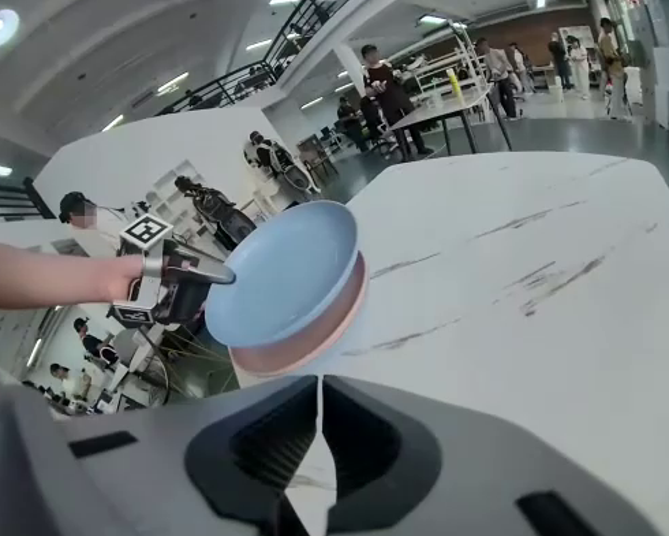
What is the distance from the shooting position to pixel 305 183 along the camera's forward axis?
12.346ft

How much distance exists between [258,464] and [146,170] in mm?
4365

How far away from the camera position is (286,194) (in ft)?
13.024

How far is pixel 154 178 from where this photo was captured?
2654mm

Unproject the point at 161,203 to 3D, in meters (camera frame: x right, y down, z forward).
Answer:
(-2.871, -1.142, 2.765)

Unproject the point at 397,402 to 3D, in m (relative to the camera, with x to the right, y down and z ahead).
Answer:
(0.025, 0.051, 0.068)

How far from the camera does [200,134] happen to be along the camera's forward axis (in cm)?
300.3

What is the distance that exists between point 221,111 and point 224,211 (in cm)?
280.1

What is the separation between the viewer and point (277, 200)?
3.883 meters

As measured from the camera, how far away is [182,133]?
282.0 centimetres

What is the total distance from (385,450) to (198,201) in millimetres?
2702

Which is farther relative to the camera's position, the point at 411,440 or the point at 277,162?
the point at 277,162

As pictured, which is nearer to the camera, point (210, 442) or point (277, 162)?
point (210, 442)

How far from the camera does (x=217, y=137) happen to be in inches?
125.40

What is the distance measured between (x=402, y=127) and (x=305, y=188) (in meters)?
2.623

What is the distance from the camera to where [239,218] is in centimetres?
220.2
